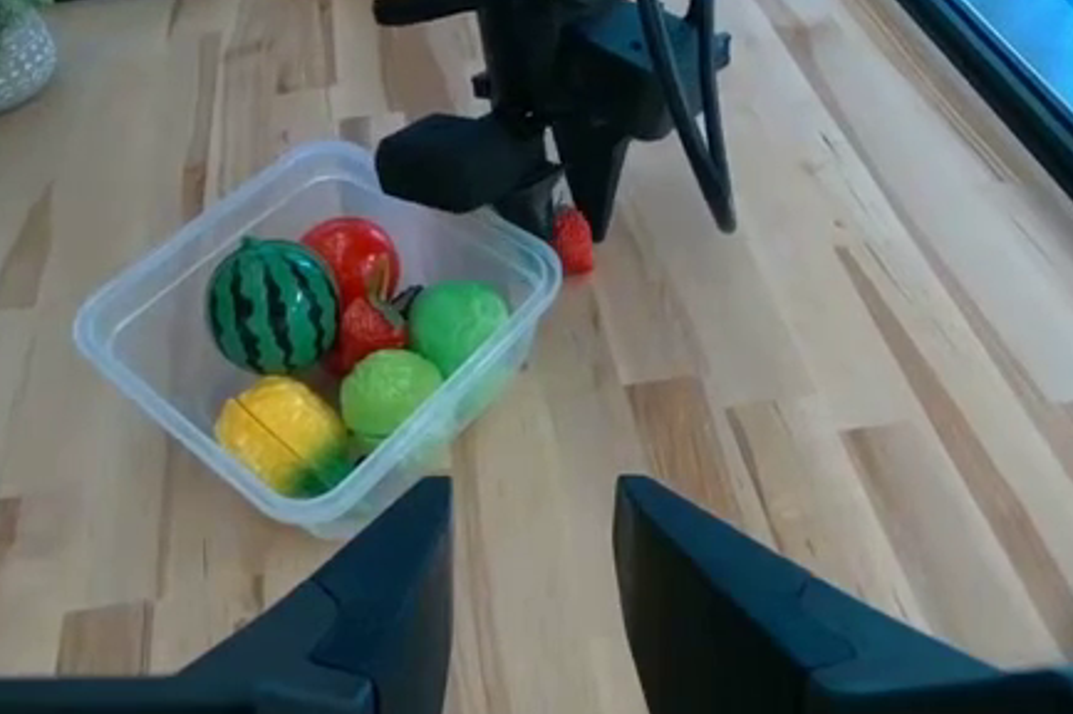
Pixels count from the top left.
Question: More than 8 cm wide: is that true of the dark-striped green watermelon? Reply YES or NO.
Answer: NO

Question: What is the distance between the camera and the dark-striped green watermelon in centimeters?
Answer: About 36.9 cm

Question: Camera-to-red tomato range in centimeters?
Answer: About 39.4 cm

